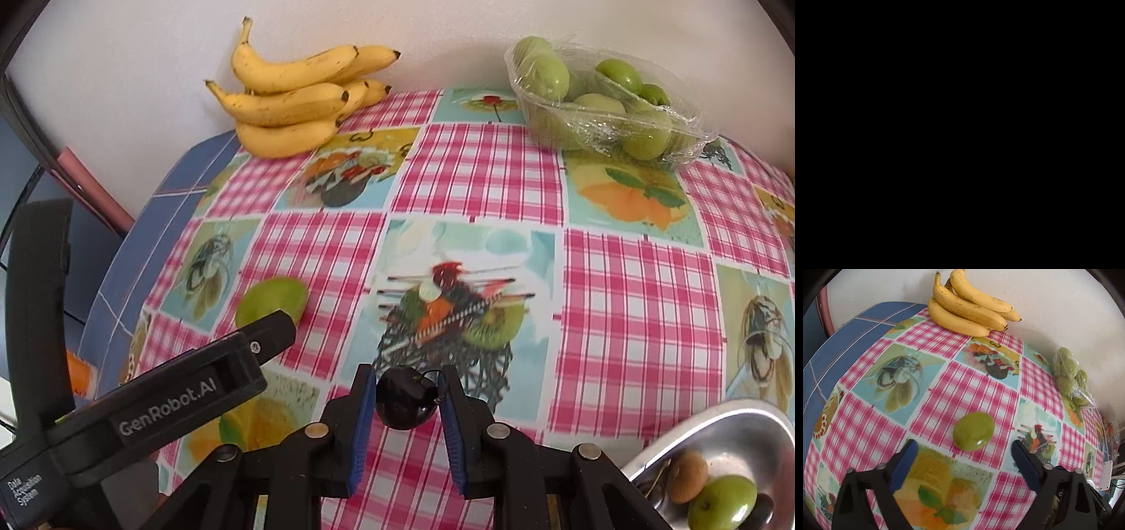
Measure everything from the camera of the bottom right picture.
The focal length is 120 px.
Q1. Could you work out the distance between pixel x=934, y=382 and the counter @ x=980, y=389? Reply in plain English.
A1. Straight-line distance, pixel x=934, y=382 to the counter @ x=980, y=389: 66 mm.

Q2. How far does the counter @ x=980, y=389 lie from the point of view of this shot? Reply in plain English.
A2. The distance between the lens and the counter @ x=980, y=389 is 177 mm.

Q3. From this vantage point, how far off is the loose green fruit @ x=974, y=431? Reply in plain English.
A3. The loose green fruit @ x=974, y=431 appears at a camera distance of 118 mm.

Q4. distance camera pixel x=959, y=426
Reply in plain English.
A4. The camera depth at pixel x=959, y=426 is 120 mm.

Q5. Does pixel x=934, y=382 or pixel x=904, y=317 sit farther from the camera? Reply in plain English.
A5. Between pixel x=934, y=382 and pixel x=904, y=317, the more distant from the lens is pixel x=904, y=317.

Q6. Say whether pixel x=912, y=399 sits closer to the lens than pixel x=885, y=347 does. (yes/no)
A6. yes

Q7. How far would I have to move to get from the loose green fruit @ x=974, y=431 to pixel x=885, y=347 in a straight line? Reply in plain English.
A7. Between the loose green fruit @ x=974, y=431 and pixel x=885, y=347, the distance is 213 mm.

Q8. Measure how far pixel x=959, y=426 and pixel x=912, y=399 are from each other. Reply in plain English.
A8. A straight line from pixel x=959, y=426 to pixel x=912, y=399 would be 75 mm long.

